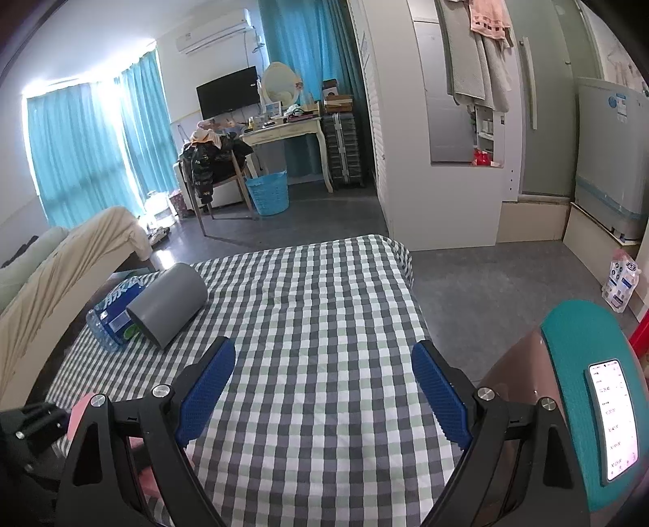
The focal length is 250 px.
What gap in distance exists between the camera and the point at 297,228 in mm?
1708

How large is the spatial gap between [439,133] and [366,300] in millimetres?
993

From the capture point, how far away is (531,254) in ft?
3.443

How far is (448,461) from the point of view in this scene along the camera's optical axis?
4.87 inches

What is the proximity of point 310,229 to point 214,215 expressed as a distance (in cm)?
125.3

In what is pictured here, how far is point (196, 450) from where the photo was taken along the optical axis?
0.154 meters

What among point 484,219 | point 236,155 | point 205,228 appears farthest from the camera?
point 205,228

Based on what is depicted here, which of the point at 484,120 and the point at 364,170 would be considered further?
the point at 364,170

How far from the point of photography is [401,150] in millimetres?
932

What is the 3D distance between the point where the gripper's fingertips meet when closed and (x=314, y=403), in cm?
9.3

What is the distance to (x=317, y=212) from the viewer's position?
1.882m

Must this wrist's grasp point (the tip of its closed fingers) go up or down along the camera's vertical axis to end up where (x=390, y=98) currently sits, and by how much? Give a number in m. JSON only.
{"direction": "up", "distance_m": 0.739}

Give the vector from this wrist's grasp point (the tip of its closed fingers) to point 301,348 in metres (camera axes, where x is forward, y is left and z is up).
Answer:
(0.110, 0.024, -0.039)

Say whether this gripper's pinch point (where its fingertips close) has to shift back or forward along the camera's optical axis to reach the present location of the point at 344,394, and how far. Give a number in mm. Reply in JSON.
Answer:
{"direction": "forward", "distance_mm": 61}

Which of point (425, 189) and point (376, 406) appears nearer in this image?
point (376, 406)

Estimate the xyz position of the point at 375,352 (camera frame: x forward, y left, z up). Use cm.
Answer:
(21.9, -4.7, -7.3)

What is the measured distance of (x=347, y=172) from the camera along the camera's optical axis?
211.6cm

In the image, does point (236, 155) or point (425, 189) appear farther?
point (236, 155)

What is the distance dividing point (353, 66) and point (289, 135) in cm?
96.7

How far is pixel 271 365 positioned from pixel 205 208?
104.86 inches

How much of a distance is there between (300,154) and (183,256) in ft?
5.041

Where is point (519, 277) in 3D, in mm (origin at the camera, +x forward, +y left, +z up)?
(947, -949, -21)

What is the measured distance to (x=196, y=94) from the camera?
2043 millimetres

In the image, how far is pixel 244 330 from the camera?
271 mm

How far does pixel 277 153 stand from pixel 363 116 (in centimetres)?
99.3

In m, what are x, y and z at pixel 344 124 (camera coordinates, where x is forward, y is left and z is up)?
(1.845, -0.167, 1.254)

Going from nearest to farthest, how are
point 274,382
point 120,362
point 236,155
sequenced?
point 274,382
point 120,362
point 236,155
